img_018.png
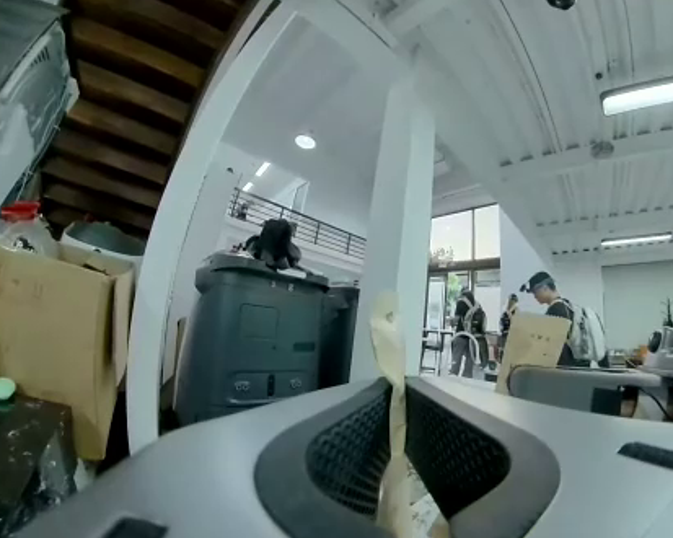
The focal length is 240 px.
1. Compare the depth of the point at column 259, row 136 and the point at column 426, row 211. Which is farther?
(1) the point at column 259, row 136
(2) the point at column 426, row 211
1
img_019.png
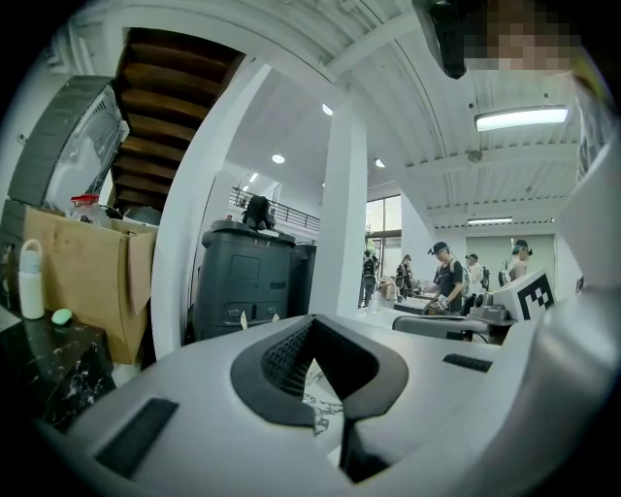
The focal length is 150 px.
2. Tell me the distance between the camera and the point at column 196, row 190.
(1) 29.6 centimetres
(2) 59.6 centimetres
2
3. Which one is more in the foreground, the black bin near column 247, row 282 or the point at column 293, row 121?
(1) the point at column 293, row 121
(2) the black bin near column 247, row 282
2
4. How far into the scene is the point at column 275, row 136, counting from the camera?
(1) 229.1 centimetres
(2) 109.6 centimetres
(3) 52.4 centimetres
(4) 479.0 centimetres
4
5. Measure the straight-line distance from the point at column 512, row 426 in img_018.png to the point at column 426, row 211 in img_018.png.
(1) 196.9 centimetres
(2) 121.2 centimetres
2
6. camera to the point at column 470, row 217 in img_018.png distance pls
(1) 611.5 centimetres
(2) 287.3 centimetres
1
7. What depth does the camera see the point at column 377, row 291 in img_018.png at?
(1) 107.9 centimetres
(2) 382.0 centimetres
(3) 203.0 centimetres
1
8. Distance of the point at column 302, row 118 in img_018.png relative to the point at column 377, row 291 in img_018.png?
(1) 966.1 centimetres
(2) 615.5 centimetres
2
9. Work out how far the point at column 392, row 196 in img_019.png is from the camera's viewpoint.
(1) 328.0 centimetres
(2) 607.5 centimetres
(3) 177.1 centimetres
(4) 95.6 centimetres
2
